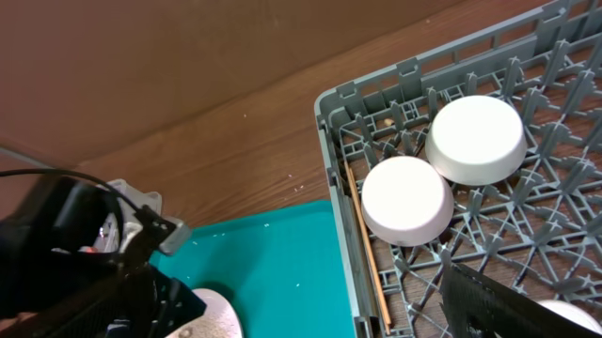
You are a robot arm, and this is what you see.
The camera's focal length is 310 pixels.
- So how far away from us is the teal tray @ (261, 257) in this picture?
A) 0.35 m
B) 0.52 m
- B)
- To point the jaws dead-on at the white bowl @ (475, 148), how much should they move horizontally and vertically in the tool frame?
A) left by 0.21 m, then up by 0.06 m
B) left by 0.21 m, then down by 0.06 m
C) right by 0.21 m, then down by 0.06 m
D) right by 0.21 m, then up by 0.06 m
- C)
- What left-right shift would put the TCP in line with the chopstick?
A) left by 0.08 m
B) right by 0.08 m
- B)
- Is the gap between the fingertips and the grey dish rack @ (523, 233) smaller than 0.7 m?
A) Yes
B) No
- A)
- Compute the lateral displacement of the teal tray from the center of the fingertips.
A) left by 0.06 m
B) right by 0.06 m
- A)
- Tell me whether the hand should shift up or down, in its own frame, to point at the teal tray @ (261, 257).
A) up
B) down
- B)
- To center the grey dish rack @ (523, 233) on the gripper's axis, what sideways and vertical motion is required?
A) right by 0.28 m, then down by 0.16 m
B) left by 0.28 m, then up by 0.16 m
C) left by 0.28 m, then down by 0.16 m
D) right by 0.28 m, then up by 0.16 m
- A)
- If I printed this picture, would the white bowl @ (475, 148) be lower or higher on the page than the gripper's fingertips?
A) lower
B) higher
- B)
